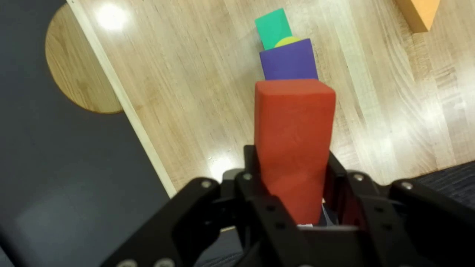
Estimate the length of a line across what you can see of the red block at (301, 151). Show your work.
Actual span ≈ 3.7 cm
Edges: (256, 150), (329, 152)
Span in the image = √((329 − 256)² + (152 − 150)²) = 73 px
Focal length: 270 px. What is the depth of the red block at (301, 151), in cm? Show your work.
Distance = focal length × actual span ÷ span in the image = 270 × 3.7 ÷ 73 = 13.7 cm
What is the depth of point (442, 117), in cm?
40.6
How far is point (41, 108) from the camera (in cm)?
166.6
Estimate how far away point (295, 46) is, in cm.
19.2
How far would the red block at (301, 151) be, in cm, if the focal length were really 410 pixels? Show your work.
Distance = focal length × actual span ÷ span in the image = 410 × 3.7 ÷ 73 = 20.8 cm
